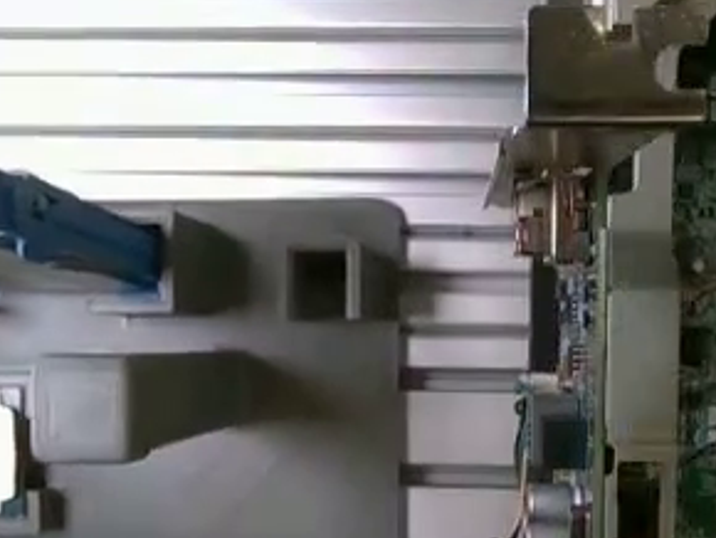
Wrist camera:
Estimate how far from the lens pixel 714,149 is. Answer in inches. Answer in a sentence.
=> The range from the camera to pixel 714,149 is 14.4 inches.
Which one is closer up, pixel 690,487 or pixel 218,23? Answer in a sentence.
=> Of pixel 690,487 and pixel 218,23, the lower depth value goes to pixel 690,487.
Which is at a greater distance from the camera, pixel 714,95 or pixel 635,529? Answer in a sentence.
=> Of pixel 714,95 and pixel 635,529, the one sitting further away is pixel 714,95.
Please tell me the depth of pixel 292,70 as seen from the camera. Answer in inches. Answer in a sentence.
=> The estimated depth of pixel 292,70 from the camera is 16.6 inches.
